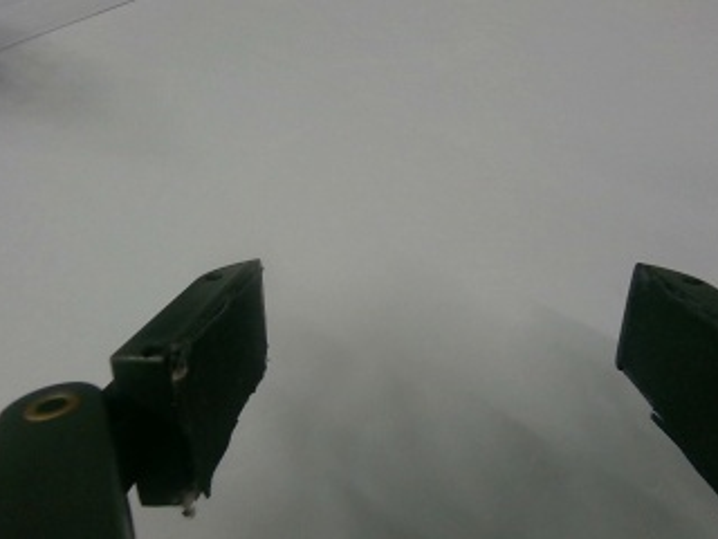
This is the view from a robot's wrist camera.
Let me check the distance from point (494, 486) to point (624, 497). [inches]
1.3 inches
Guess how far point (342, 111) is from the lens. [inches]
Somewhere near 9.5 inches.
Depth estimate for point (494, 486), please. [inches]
The depth is 4.8 inches.
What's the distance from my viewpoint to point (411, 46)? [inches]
The depth is 11.2 inches.
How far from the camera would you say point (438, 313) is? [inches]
Maybe 6.2 inches.
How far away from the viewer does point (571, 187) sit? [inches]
About 7.6 inches from the camera.
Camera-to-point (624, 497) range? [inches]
I'd estimate 4.6 inches.
